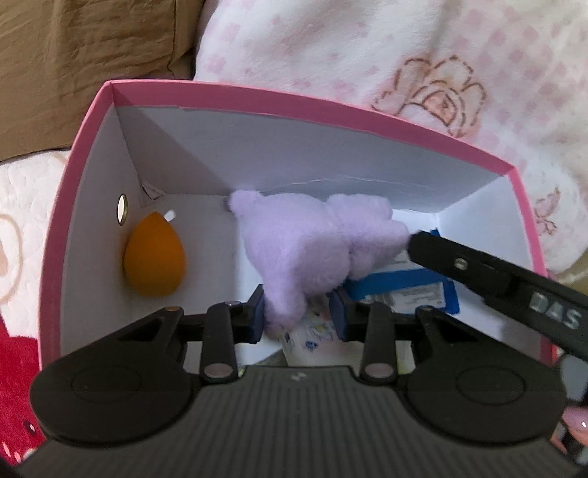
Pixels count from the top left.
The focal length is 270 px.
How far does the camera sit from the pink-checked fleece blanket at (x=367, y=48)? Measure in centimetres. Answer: The pink-checked fleece blanket at (x=367, y=48) sits about 15.3 centimetres away.
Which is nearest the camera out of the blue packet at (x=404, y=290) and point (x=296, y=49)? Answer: Should be point (x=296, y=49).
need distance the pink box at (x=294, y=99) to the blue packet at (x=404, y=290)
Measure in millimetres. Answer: Looks like 157 millimetres.
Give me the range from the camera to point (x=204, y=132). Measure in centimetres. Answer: Roughly 12.7 centimetres.
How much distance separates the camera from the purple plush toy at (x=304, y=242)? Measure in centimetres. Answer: Roughly 12.8 centimetres from the viewpoint.
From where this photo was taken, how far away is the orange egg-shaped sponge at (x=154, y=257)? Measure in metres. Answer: I'd estimate 0.142 metres.
